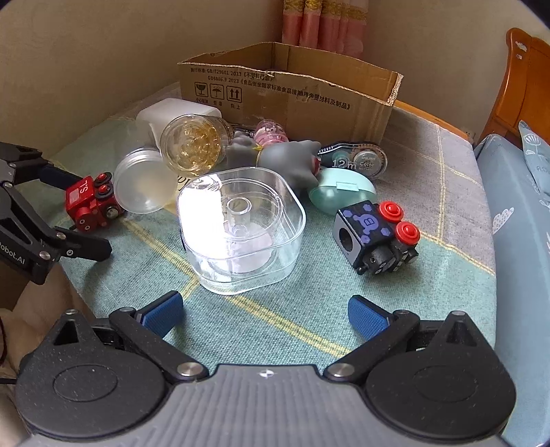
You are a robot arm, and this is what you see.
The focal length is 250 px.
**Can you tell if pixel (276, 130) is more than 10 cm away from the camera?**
Yes.

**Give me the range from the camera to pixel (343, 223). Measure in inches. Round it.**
Approx. 7 in.

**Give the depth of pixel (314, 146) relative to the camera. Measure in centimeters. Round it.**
Approx. 20 cm.

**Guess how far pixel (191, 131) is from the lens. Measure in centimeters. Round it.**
Approx. 16 cm.

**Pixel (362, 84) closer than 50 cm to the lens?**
Yes.

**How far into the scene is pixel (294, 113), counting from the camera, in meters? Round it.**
Approx. 0.24 m.

